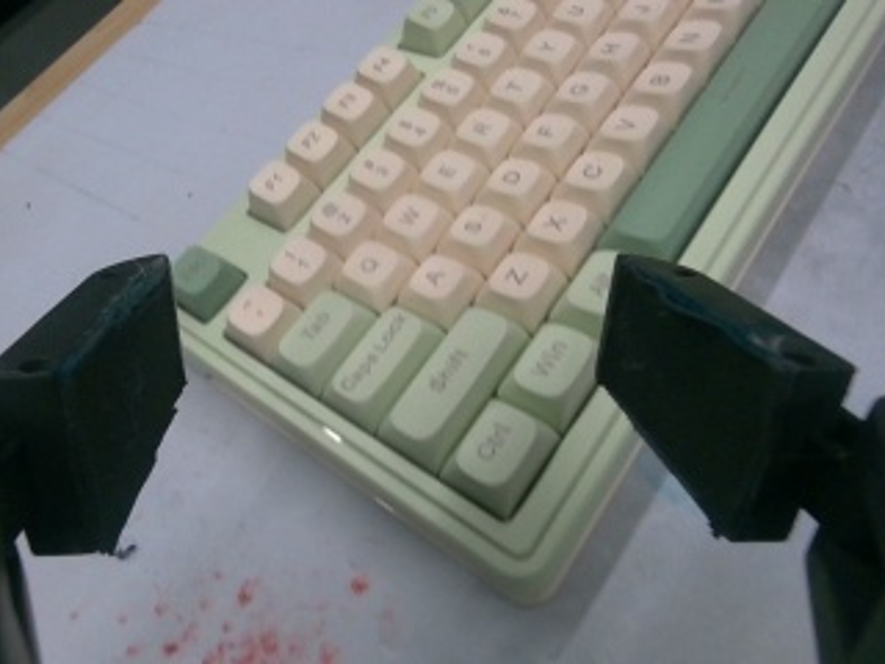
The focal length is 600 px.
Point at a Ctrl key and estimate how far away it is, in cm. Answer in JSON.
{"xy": [499, 457], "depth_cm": 12.8}
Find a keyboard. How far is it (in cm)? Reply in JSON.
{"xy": [551, 134], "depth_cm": 17.0}
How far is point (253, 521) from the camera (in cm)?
17.2
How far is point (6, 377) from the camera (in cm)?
6.9
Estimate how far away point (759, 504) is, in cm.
7.5
